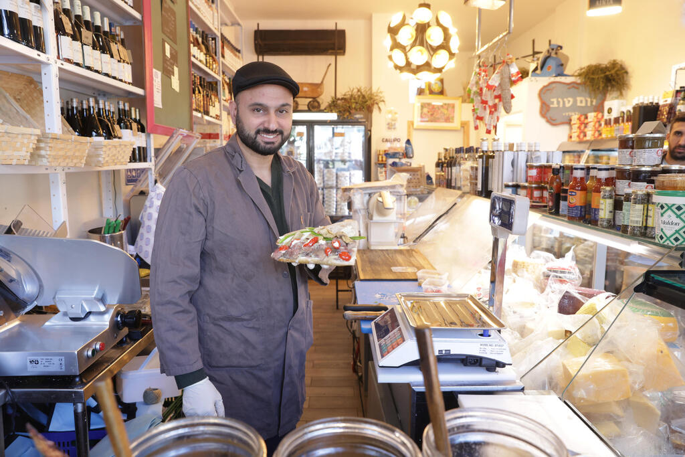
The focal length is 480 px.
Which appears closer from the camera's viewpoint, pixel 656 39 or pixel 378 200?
pixel 378 200

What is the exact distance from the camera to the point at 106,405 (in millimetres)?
437

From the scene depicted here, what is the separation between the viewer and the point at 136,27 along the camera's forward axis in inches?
131

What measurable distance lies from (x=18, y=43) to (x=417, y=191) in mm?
3819

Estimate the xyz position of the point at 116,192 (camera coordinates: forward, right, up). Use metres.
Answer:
(3.67, -1.72, 0.28)

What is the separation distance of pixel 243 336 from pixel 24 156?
1.04 metres

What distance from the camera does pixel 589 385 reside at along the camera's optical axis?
1.25m

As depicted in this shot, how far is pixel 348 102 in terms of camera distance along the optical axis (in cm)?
791

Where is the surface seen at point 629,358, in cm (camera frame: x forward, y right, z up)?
(129, 77, -35)

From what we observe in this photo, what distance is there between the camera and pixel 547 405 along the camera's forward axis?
3.98ft

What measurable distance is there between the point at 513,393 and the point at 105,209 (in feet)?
10.4

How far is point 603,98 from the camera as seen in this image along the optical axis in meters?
6.36

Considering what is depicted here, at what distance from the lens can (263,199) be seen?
5.78 feet

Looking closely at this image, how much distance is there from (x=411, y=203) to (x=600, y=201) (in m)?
3.22

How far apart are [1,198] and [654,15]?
657 cm

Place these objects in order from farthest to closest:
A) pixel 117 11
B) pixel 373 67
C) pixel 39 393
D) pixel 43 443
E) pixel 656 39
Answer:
1. pixel 373 67
2. pixel 656 39
3. pixel 117 11
4. pixel 39 393
5. pixel 43 443

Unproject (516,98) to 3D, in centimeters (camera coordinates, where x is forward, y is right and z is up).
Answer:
(686, 248, 186)

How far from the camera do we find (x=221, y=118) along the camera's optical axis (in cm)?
556

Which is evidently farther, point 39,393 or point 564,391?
point 39,393

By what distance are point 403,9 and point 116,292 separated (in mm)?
7544

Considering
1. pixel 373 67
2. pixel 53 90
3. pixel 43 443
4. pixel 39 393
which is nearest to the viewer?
pixel 43 443

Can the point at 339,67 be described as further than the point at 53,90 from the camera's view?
Yes

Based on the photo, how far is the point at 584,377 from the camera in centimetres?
127
